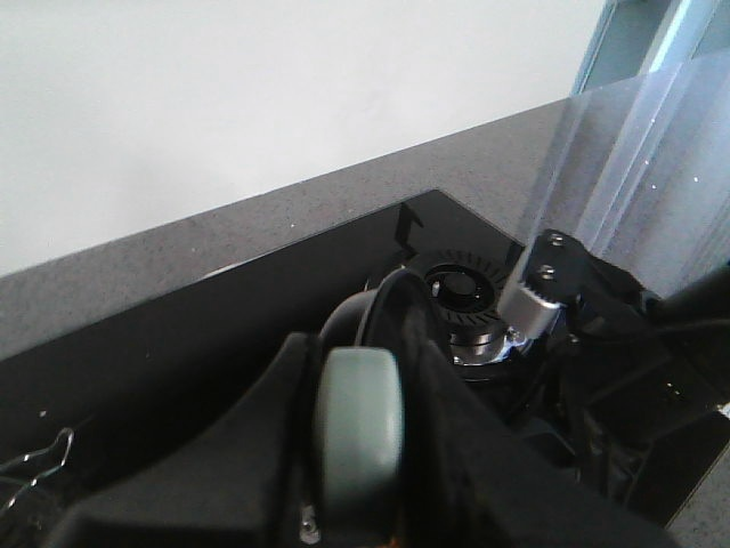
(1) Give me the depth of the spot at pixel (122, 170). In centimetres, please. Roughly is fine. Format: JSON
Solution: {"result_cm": 54}
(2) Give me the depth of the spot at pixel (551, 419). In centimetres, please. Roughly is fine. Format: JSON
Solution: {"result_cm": 31}
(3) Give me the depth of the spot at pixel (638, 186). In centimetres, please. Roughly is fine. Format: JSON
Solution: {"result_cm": 82}
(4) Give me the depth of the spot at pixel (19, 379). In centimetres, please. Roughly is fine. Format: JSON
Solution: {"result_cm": 43}
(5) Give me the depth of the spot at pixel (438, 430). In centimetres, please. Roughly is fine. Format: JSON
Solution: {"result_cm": 8}
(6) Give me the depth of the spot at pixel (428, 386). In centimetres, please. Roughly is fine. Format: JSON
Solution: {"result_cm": 10}
